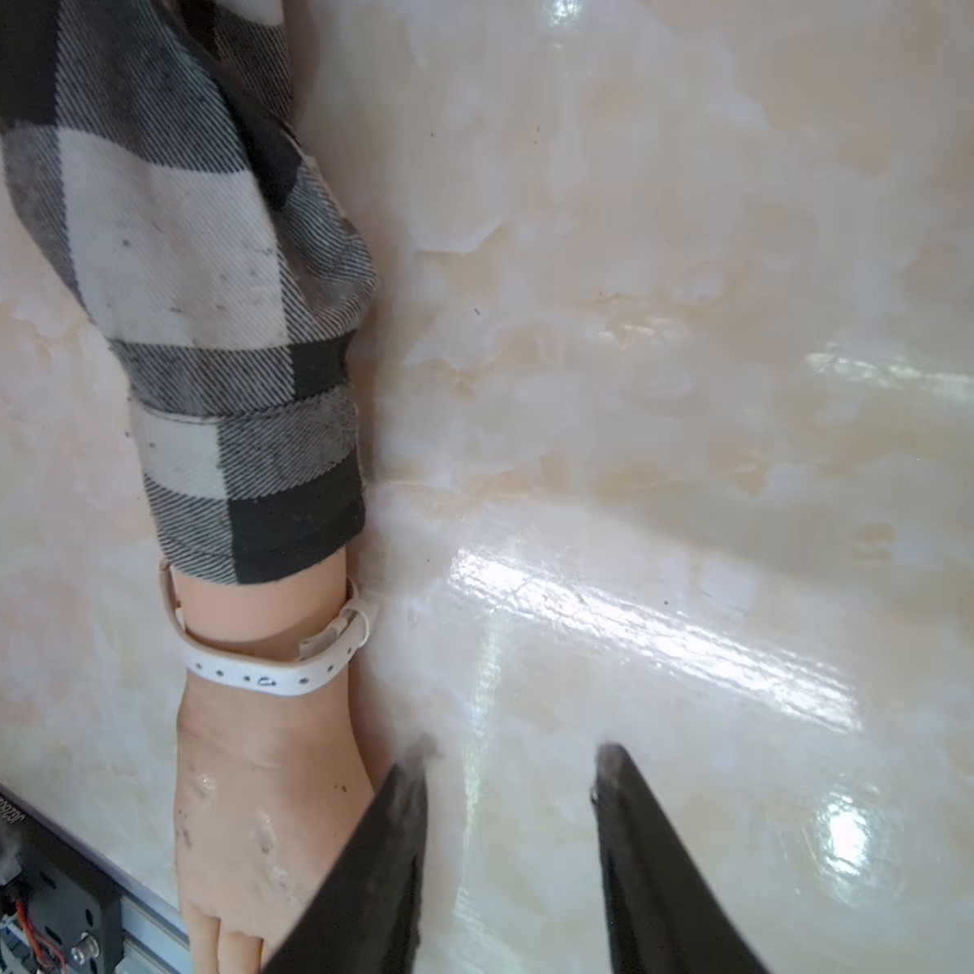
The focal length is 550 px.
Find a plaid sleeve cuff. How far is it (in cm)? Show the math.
Position in the image: (190, 228)
Opposite edges: (83, 307), (339, 210)
Apparent size = √((339 - 83)² + (307 - 210)²) = 274 px
Physical size ≈ 5.6 cm
Distance = focal length × physical size / apparent size = 550 × 5.6 / 274 = 11.2 cm
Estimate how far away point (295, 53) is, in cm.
14.7
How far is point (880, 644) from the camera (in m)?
0.123
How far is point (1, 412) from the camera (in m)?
0.229
